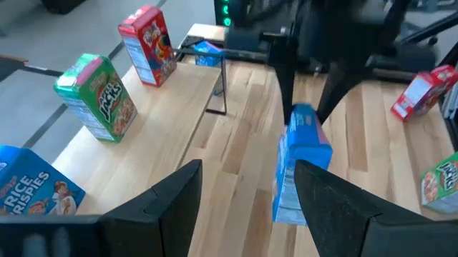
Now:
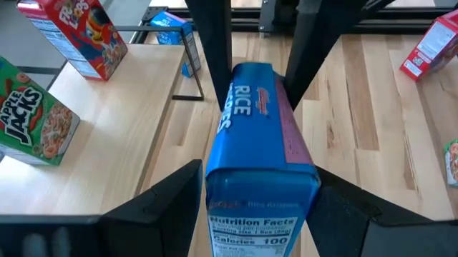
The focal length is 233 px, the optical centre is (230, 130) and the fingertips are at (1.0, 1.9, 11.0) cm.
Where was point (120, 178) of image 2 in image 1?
[165, 158]
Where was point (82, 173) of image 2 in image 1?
[136, 151]
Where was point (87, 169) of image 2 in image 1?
[140, 148]
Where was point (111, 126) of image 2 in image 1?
[160, 120]
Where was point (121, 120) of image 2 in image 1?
[168, 116]
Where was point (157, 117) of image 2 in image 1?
[196, 117]
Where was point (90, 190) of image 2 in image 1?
[142, 164]
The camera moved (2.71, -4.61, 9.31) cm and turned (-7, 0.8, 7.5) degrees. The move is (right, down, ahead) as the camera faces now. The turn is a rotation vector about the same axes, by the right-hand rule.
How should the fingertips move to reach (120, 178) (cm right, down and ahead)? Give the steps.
Match in image 1: (165, 158)
Lens distortion: small
Without the rotation = (165, 158) rotated by (7, -0.8, -7.5) degrees = (164, 138)
Shift in x = 164 − 120 = 44 px
Pixels from centre = 164 − 230 = -66 px
Depth = (focal length × move right − pixels from centre × move ahead) / shift = (233 × 2.71 − (-66) × 9.31) / 44 = (631.43 − (-614.46)) / 44 = 1245.89 / 44 = 28.3 cm
Right of the camera = (x − centre x) × depth / focal length = (120 − 230) × 28.3 / 233 = -13.4 cm
Down from the camera = (y − centre y) × depth / focal length = (178 − 130) × 28.3 / 233 = 5.8 cm
From the fingertips = (right, down, depth) − fingertips = (-13.4, 5.8, 28.3) − (1.0, 1.9, 11.0) = (-14.4, 3.9, 17.3) cm
Between the fingers? no
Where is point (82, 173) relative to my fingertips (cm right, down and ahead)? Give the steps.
Match in image 1: (136, 151)
Lens distortion: small
Without the rotation = (136, 151) rotated by (7, -0.8, -7.5) degrees = (135, 135)
Shift in x = 135 − 82 = 53 px
Pixels from centre = 135 − 230 = -95 px
Depth = (focal length × move right − pixels from centre × move ahead) / shift = (233 × 2.71 − (-95) × 9.31) / 53 = (631.43 − (-884.45)) / 53 = 1515.88 / 53 = 28.6 cm
Right of the camera ≈ -18.4 cm
Down from the camera ≈ 5.4 cm
From the fingertips = (right, down, depth) − fingertips = (-18.4, 5.4, 28.6) − (1.0, 1.9, 11.0) = (-19.4, 3.5, 17.6) cm
Between the fingers? no
